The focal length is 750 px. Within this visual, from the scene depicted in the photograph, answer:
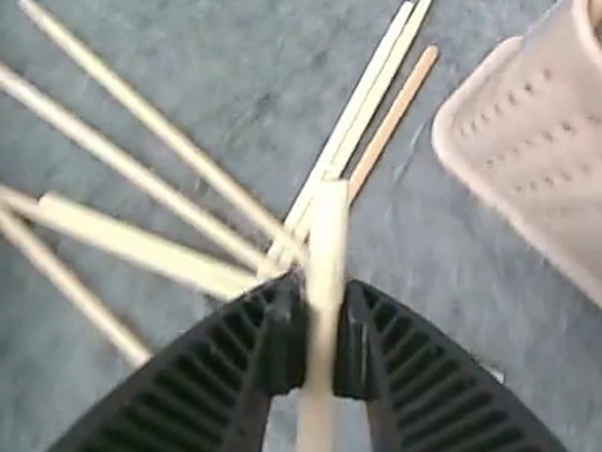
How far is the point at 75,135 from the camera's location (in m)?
0.313

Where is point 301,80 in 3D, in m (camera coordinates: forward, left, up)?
(0.315, 0.000, 0.061)

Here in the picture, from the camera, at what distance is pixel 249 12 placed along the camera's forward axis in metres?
0.317

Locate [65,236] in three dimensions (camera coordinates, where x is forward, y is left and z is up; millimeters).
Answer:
(310, 92, -3)

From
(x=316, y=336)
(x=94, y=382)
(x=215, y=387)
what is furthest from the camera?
(x=94, y=382)

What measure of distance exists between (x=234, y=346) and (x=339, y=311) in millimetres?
25

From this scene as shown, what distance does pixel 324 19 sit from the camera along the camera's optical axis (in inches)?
12.50

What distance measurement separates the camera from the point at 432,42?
1.042 ft

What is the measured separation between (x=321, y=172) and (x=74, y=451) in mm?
228

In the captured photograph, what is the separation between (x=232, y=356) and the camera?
11.3 centimetres

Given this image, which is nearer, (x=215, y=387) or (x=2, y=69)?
(x=215, y=387)

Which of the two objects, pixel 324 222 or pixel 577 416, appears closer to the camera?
pixel 324 222

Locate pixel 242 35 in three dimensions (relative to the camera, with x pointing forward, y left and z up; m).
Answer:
(0.316, 0.025, 0.080)

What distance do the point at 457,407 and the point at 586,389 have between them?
23.9 centimetres

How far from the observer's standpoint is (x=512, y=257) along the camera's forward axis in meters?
0.313

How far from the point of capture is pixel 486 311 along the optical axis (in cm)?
31.1

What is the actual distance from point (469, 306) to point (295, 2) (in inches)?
5.83

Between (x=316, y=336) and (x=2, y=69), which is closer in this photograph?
(x=316, y=336)

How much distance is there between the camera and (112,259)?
12.20 inches

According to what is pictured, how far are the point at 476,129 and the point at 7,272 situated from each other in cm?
18.9

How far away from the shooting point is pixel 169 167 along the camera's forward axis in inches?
12.30

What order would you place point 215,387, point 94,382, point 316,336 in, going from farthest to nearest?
1. point 94,382
2. point 316,336
3. point 215,387

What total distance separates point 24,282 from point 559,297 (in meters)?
0.216
